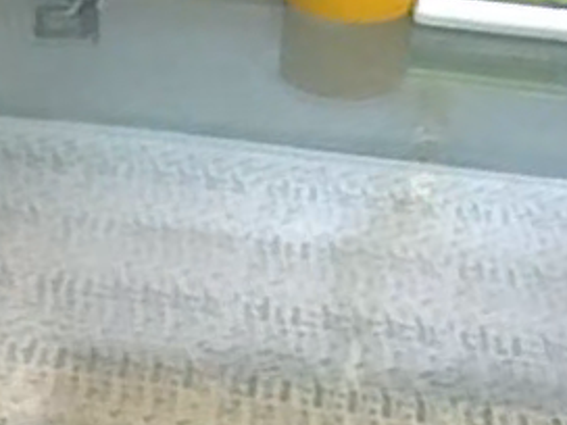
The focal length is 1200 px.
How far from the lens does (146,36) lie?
817mm

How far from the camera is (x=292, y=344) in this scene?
0.495 metres

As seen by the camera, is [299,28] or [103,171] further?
[299,28]

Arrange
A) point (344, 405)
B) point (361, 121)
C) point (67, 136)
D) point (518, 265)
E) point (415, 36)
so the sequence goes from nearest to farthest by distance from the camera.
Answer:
point (344, 405) < point (518, 265) < point (67, 136) < point (415, 36) < point (361, 121)

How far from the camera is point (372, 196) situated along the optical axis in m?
0.581

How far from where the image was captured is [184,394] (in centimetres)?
46.7

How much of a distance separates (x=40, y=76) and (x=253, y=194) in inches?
11.48

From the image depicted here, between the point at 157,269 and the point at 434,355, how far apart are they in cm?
12.3

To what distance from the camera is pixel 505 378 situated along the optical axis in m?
0.489

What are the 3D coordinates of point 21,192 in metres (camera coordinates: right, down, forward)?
(-0.125, -0.009, 0.565)

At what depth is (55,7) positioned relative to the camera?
2.593 feet

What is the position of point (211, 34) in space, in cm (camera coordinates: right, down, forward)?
(-4.9, -12.3, 82.3)

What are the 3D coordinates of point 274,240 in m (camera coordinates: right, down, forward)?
(-0.004, 0.013, 0.549)

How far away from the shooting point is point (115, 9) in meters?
0.805

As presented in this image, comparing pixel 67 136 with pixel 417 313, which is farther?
pixel 67 136

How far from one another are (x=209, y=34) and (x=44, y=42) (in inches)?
4.49

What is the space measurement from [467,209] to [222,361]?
0.160 meters

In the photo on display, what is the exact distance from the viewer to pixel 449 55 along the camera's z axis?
76.5 cm

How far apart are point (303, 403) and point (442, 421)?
0.052m

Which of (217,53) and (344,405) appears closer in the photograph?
(344,405)

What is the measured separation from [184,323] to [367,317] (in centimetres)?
7.7

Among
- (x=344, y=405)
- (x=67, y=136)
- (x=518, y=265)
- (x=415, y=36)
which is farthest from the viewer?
(x=415, y=36)

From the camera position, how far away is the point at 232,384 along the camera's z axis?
1.555ft
